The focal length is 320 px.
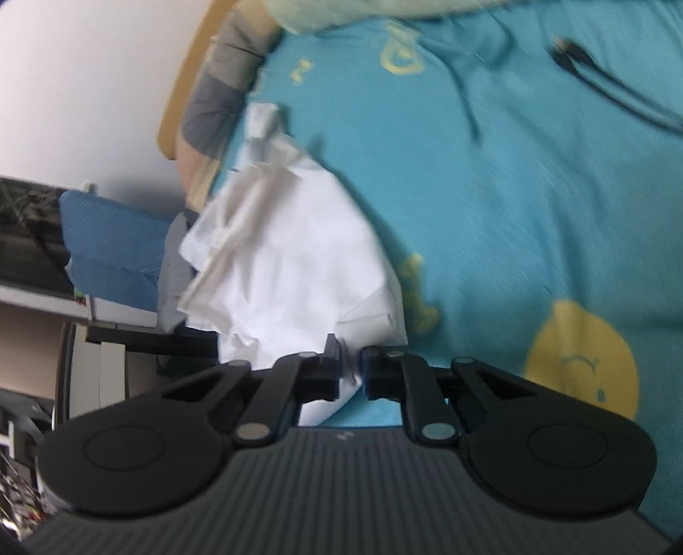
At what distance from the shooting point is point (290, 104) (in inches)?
14.62

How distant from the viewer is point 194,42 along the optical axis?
685 mm

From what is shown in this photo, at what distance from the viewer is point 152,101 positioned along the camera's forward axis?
2.777 feet

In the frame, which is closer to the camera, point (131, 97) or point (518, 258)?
point (518, 258)

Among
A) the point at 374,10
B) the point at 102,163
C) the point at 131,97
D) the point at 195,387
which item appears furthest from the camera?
the point at 102,163

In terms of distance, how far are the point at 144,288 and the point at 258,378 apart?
1.623m

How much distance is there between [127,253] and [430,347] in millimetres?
1363

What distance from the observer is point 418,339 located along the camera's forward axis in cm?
16.2

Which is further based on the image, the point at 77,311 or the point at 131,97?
the point at 77,311

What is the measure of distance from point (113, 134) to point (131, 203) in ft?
1.171

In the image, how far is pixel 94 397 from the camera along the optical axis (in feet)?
1.796

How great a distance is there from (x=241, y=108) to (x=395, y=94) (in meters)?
0.491

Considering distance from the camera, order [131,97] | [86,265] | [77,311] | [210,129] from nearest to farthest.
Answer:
[210,129]
[131,97]
[86,265]
[77,311]

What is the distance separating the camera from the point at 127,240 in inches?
41.47

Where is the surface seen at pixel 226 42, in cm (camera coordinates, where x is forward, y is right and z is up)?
(48.8, -24.3, 45.2)

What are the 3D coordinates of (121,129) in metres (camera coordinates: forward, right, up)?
(0.881, -0.846, 0.510)

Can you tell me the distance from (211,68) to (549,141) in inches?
26.19

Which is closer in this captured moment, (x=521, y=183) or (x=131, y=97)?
(x=521, y=183)

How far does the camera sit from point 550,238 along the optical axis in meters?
0.115

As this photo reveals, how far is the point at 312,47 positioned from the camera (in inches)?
14.09

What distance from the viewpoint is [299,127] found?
1.104ft

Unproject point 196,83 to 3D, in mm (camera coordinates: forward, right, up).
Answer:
(569, -339, 412)

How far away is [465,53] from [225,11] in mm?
827
